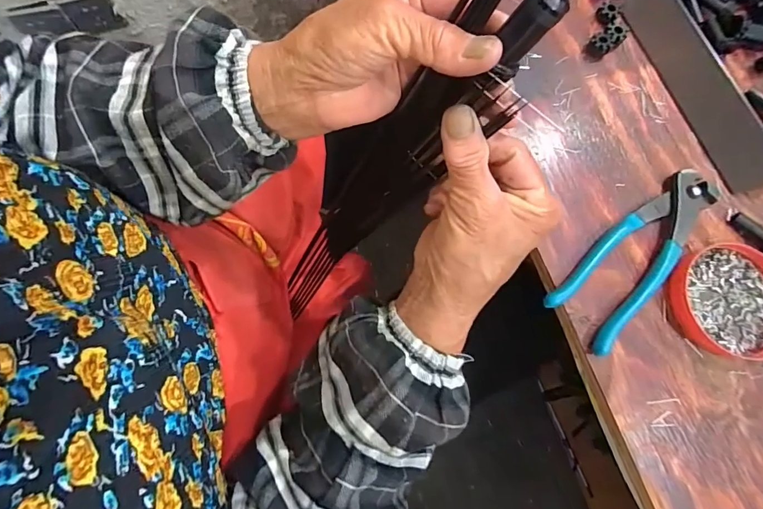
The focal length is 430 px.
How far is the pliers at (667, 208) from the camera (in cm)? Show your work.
Opposite edges: (719, 196), (593, 335)
True size parallel to the image plane ≈ 13.9 cm
Size in pixels = √((719 − 593)² + (335 − 196)²) = 188 px
Depth = focal length × true size / size in pixels = 430 × 13.9 / 188 = 31.8 cm
